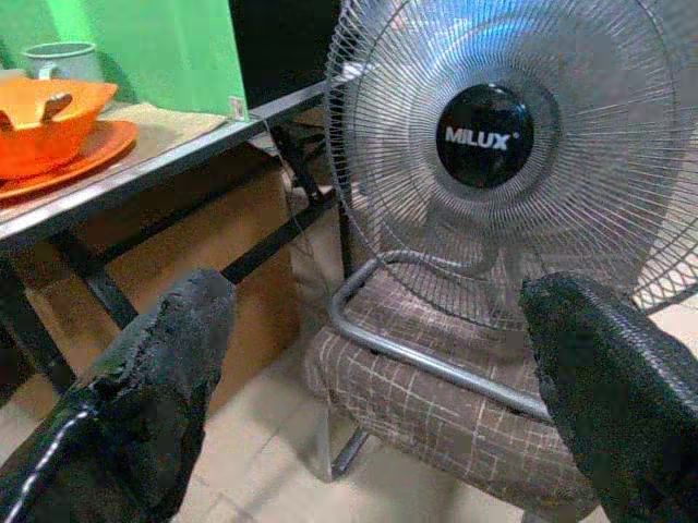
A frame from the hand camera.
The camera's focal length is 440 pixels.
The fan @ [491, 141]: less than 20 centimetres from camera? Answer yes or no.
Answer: No.
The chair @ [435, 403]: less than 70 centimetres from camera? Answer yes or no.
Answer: Yes.
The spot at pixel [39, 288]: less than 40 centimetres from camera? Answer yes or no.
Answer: No.
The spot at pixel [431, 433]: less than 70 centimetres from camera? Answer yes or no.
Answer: Yes.
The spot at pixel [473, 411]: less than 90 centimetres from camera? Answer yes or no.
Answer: Yes.
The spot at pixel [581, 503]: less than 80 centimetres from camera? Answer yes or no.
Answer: Yes.
